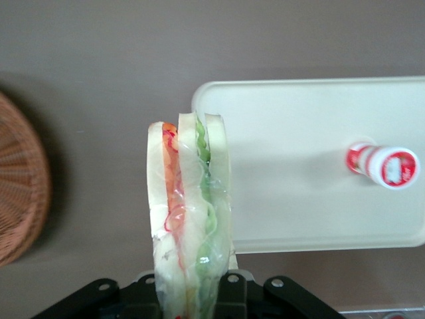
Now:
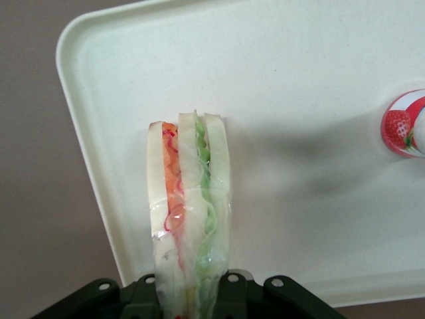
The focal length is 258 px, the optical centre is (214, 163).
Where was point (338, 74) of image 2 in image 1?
[329, 129]
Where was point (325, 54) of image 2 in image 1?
[324, 118]
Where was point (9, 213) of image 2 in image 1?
[140, 177]
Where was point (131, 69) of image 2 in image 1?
[229, 110]
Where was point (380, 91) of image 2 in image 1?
[347, 140]
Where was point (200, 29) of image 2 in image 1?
[267, 97]
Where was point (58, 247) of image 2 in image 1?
hidden
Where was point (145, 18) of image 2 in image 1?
[242, 87]
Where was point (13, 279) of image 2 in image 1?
[130, 217]
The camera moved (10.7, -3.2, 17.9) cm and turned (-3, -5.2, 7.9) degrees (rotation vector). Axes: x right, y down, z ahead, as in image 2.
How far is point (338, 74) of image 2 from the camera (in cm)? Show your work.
Match in image 1: (329, 129)
Lens distortion: small
Without the rotation = (329, 129) rotated by (3, 5.2, -7.9) degrees = (352, 95)
Shift in y = 95 − 74 = 21 px
Pixels from centre = 95 − 163 = -68 px
Depth = (focal length × move down − pixels from centre × move ahead) / shift = (258 × (-3.2) − (-68) × 17.9) / 21 = (-825.6 − (-1217.2)) / 21 = 391.6 / 21 = 18.6 cm
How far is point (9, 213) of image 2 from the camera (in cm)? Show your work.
Match in image 1: (140, 177)
Lens distortion: small
Without the rotation = (140, 177) rotated by (3, 5.2, -7.9) degrees = (166, 172)
Shift in x = 166 − 9 = 157 px
Pixels from centre = 166 − 214 = -48 px
Depth = (focal length × move right − pixels from centre × move ahead) / shift = (258 × 10.7 − (-48) × 17.9) / 157 = (2760.6 − (-859.2)) / 157 = 3619.8 / 157 = 23.1 cm
